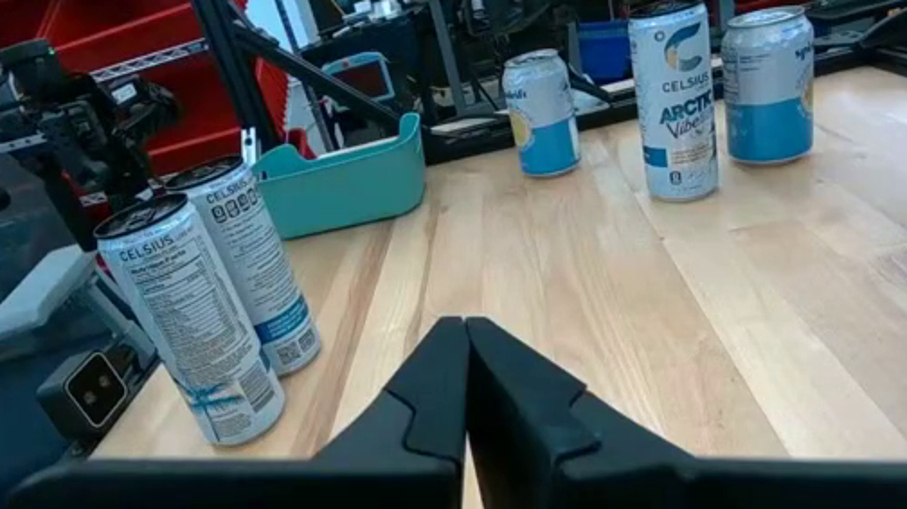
- Is the silver soda can at (x=668, y=26) to the right of the blue tray at (x=353, y=187) or to the left of it, in the image?
Options: right | left
- right
- Would the lemon can at (x=537, y=80) be too wide to fit between fingers spread 10 cm apart?
Options: Yes | No
- No
- Which direction, right or left, would a robot push the blue tray at (x=353, y=187) to get it to the lemon can at (x=537, y=80)?
Options: right | left
- right
- To get the blue tray at (x=353, y=187) onto the silver soda can at (x=668, y=26), is the required image direction down or up?
Options: down | up
- up
- Given a maximum jaw aperture of 3.1 cm, is the silver soda can at (x=668, y=26) narrow enough to be grasped between the jaws?
Options: No | Yes
- No
